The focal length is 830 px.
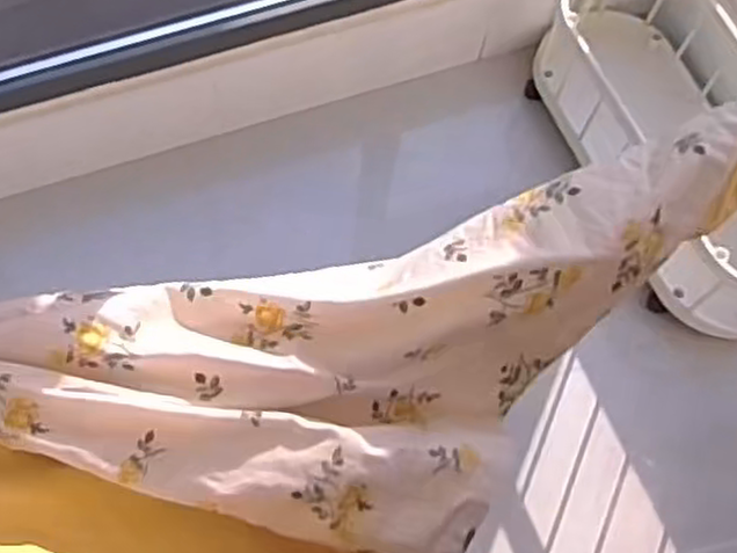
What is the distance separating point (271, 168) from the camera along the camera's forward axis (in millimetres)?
2002

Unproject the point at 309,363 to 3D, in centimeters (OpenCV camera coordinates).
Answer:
(-3.5, 5.1, 48.3)

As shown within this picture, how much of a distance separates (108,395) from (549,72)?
5.081 feet

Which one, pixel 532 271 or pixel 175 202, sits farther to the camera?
pixel 175 202

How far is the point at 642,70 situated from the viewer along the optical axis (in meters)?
1.894

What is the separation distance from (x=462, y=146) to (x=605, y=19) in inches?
15.57

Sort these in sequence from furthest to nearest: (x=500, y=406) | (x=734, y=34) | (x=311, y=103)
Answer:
1. (x=311, y=103)
2. (x=734, y=34)
3. (x=500, y=406)

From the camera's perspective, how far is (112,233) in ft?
6.324

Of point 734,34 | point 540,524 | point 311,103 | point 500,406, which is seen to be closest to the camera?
point 500,406

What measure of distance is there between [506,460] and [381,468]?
3.717 feet

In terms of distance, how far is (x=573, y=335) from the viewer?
53.2 cm

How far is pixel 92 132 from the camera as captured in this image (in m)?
2.224

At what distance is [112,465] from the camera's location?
44.2 centimetres

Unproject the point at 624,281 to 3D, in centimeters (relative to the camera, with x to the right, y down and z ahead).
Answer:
(14.6, 0.4, 50.8)

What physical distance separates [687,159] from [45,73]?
1382 millimetres

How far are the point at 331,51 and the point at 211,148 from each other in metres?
0.347

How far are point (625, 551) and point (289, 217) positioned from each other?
42.21 inches

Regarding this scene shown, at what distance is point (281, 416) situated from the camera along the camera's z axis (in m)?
0.466

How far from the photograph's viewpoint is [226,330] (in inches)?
19.16

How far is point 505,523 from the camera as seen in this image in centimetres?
153.5

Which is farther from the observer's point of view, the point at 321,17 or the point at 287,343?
the point at 321,17

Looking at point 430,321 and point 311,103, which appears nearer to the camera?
point 430,321

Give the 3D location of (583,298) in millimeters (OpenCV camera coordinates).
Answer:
(124, 14, 510)
